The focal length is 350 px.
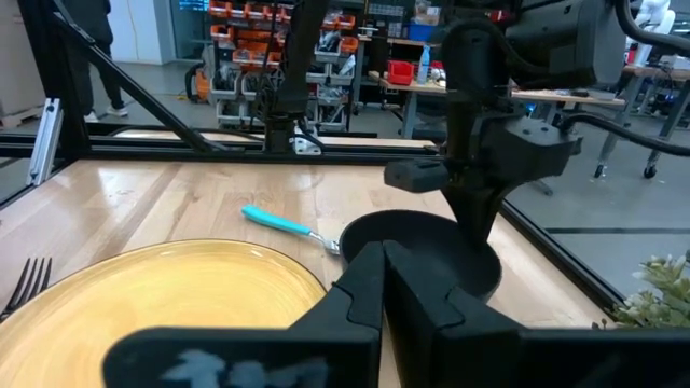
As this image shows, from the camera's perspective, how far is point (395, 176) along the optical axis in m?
0.32

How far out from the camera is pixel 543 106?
2796 millimetres

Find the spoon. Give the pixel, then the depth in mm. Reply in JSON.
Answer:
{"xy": [287, 225], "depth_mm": 461}

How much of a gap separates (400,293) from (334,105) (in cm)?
222.1

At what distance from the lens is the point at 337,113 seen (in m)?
2.32

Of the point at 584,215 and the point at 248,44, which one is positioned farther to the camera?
the point at 584,215

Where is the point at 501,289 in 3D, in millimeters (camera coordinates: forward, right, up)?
(403, 180, -109)

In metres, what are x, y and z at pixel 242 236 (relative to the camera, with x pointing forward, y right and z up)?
(0.453, -0.137, -0.053)

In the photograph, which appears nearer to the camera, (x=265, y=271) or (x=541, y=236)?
(x=265, y=271)

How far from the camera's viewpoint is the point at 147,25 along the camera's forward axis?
4.55 m

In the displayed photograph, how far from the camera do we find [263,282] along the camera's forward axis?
0.36 meters

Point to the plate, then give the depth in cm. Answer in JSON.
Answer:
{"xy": [162, 302], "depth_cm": 33.3}

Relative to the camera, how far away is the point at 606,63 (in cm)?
24.3

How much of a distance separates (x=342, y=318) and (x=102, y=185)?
615 millimetres

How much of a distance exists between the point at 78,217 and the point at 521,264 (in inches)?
23.07

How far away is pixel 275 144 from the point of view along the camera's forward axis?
0.68 meters

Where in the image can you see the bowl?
[404,243]

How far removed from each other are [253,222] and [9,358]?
0.883 ft

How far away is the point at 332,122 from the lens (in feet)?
7.74

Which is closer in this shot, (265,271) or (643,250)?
(265,271)
